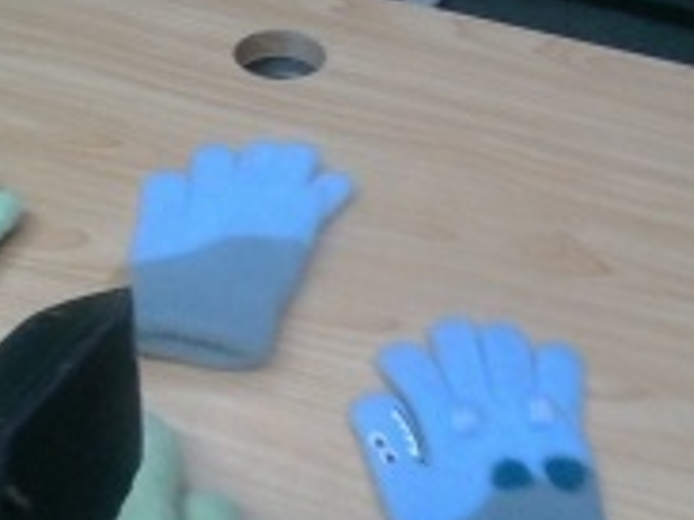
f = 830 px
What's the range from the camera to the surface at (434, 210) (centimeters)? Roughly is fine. Close to 37 centimeters.
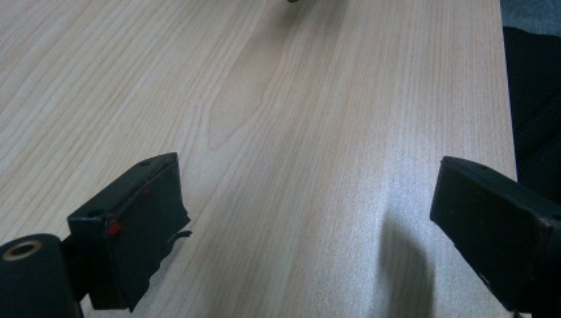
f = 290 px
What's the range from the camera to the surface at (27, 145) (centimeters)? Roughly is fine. Close to 13 centimeters.
